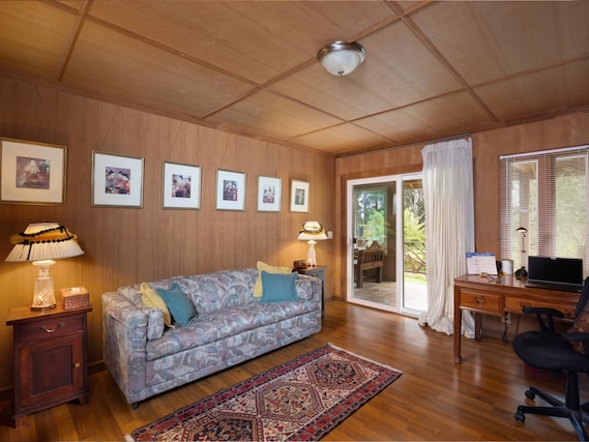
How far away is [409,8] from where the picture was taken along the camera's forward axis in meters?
1.71

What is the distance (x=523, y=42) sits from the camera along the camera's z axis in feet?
6.60

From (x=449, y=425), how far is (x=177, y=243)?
2988 millimetres

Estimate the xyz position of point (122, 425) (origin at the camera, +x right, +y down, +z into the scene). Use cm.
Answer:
(-119, 142, 214)

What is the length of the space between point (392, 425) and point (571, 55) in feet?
9.50

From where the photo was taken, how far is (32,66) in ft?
7.82

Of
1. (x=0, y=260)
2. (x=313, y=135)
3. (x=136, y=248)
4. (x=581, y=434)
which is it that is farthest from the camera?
(x=313, y=135)

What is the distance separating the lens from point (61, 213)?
272 cm

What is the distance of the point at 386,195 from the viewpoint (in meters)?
4.80

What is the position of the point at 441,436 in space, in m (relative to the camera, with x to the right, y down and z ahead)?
(0.97, 1.42, 2.02)

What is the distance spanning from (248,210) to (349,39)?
260 cm

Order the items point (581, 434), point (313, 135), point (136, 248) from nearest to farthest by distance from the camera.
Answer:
point (581, 434) < point (136, 248) < point (313, 135)

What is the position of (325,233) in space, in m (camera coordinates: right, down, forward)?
(0.50, 0.20, 4.93)

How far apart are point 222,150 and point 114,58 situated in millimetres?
1676

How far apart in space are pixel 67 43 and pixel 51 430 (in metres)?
2.61

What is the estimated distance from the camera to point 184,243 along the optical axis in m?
3.53

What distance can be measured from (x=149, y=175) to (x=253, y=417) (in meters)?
2.49

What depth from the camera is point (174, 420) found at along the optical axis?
217 cm

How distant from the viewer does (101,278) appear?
294 cm

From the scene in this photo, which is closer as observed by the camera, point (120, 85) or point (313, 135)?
point (120, 85)

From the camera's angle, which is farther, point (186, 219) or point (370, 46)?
point (186, 219)

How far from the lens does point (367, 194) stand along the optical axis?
508 cm

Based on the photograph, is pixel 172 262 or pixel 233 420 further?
pixel 172 262
